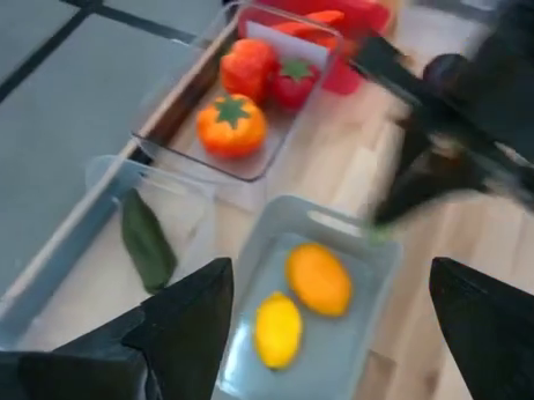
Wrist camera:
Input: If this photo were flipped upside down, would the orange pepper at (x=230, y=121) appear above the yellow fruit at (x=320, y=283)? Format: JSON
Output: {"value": "no"}
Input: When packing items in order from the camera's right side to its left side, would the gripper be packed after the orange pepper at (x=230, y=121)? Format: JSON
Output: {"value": "no"}
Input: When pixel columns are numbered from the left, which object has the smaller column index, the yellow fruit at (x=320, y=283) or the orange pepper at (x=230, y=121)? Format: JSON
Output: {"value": "the orange pepper"}
